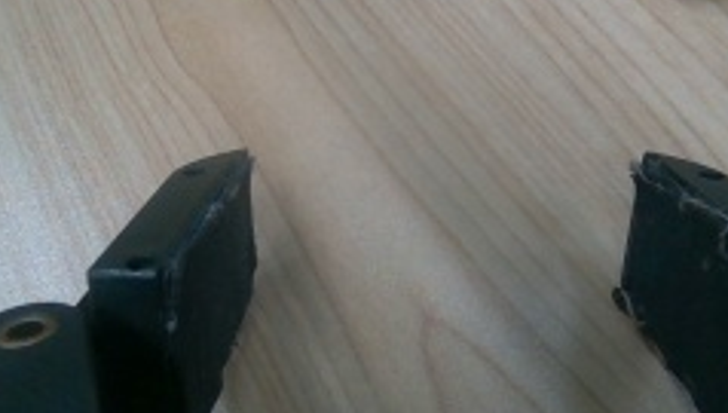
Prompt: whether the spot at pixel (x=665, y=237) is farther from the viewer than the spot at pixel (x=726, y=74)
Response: no

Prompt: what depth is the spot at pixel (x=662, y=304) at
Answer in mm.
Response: 85 mm

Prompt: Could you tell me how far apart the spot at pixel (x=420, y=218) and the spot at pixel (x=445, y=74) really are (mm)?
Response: 31 mm

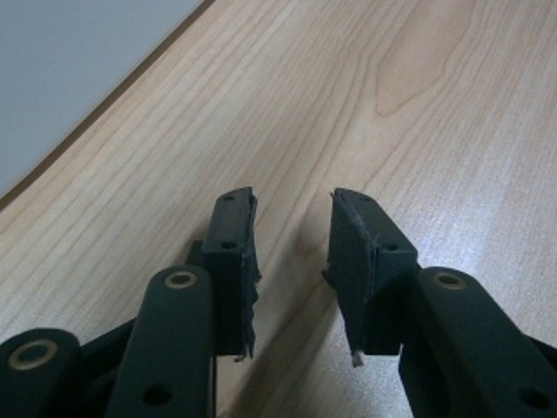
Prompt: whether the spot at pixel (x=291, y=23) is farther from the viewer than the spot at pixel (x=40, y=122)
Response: yes

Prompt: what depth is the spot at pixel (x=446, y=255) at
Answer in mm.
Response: 116 mm

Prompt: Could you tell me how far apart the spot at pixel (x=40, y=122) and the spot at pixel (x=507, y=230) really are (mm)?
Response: 142 mm

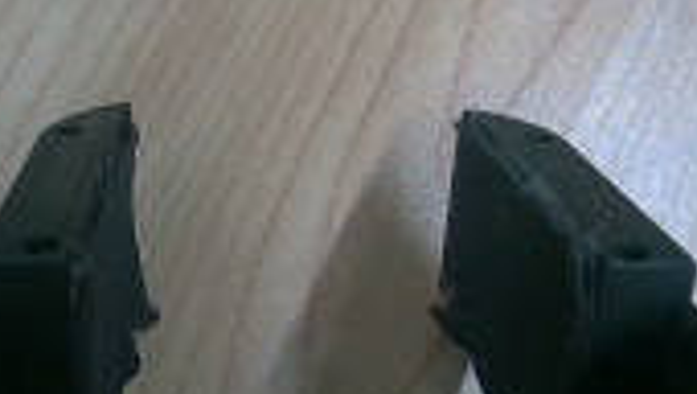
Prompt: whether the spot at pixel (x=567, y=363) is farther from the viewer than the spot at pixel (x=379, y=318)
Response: no

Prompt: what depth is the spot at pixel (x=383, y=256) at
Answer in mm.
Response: 113 mm

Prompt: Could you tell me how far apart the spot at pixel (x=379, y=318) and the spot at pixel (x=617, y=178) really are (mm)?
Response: 37 mm

